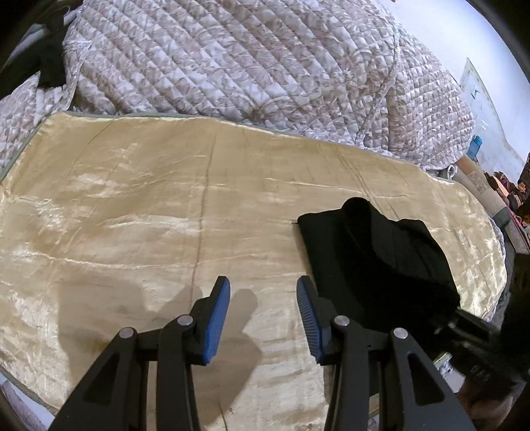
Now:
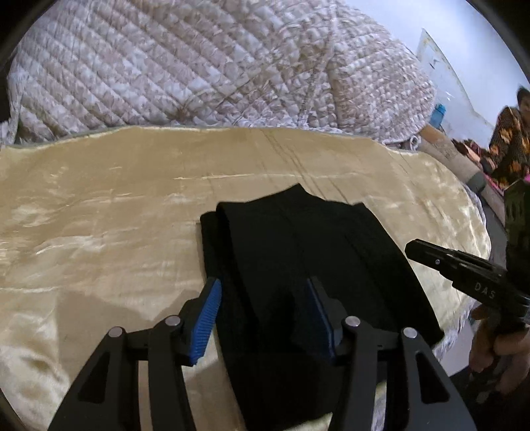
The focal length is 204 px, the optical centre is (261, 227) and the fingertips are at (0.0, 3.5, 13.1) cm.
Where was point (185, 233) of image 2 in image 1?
[285, 231]
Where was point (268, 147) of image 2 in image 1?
[337, 162]
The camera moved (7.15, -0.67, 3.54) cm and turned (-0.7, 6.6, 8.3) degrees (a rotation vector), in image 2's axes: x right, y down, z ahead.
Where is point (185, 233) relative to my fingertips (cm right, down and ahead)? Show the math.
Same point in image 1: (285, 231)
Lens distortion: small
Corrected for the turn = (285, 231) rotated by (0.7, -6.6, -8.3) degrees = (262, 227)
Disparity in x = 262 − 185 = 77 px
Pixels from centre = 262 − 261 = 1 px
Depth = (focal length × move right − pixels from centre × move ahead) ÷ disparity = (204 × 7.15 − 1 × 3.54) ÷ 77 = (1458.6 − 3.54) ÷ 77 = 1455.06 ÷ 77 = 18.9 cm
Right of the camera ≈ -7.4 cm
Down from the camera ≈ 0.6 cm
From the fingertips = (right, down, depth) − fingertips = (-7.4, 0.6, 18.9) − (0.0, 3.5, 13.1) = (-7.4, -2.9, 5.8) cm
Is that point where the fingertips would close? no
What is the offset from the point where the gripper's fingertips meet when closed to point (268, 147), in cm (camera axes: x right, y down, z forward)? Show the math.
Same point in image 1: (337, 162)
Lens distortion: too large to triangulate
Depth ≈ 33.0 cm
Right of the camera ≈ 1.1 cm
Down from the camera ≈ -13.7 cm
From the fingertips = (right, down, depth) − fingertips = (1.1, -13.7, 33.0) − (0.0, 3.5, 13.1) = (1.1, -17.2, 19.9) cm
Is that point where the fingertips would close? no
